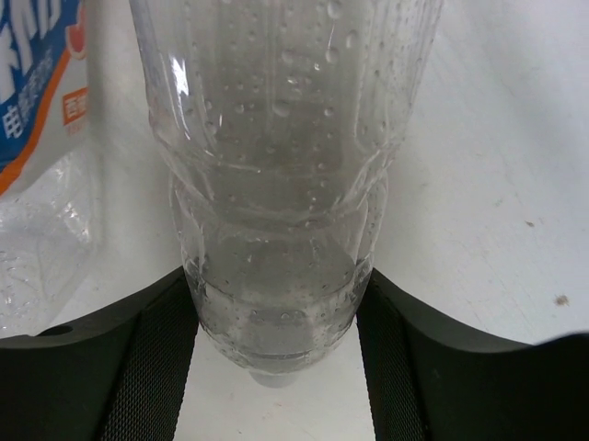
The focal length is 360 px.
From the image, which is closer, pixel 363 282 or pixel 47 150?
pixel 47 150

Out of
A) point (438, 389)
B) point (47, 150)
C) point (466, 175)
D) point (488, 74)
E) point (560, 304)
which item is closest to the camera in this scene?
point (438, 389)

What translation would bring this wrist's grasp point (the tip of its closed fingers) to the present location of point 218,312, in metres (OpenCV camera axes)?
(-0.017, 0.010, -0.040)

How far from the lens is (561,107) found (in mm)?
124

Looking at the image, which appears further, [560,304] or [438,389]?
[560,304]

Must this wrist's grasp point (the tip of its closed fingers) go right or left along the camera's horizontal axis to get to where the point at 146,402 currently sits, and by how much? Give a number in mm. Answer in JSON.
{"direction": "left", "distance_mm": 31}

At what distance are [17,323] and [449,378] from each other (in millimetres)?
247

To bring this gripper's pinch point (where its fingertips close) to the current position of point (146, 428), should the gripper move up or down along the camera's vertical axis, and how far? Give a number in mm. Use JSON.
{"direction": "down", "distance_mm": 35}

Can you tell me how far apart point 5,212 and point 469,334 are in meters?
0.193

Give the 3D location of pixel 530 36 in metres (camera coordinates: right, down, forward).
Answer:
(0.074, -0.060, 0.112)

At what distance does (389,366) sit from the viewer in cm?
9.0

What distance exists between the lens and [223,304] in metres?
0.108

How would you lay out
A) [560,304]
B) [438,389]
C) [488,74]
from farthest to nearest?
[560,304], [488,74], [438,389]

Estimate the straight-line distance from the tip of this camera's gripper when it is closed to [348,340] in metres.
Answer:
0.080

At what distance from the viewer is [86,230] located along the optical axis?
0.166 m

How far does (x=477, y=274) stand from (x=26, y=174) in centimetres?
17.8

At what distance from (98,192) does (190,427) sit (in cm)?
20.9

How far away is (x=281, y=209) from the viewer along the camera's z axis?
0.311 feet

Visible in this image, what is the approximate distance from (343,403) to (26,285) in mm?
205

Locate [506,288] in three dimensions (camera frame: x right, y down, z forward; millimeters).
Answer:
(104, 31, 175)

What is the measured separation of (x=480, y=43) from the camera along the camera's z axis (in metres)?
0.114

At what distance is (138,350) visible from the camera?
85 mm

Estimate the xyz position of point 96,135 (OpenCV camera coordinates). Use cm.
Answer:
(-7.7, -3.5, 13.9)

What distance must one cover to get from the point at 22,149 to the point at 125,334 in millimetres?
54

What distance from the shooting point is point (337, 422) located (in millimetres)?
257

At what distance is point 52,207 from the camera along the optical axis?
16.0 centimetres

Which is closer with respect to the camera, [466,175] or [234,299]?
[234,299]
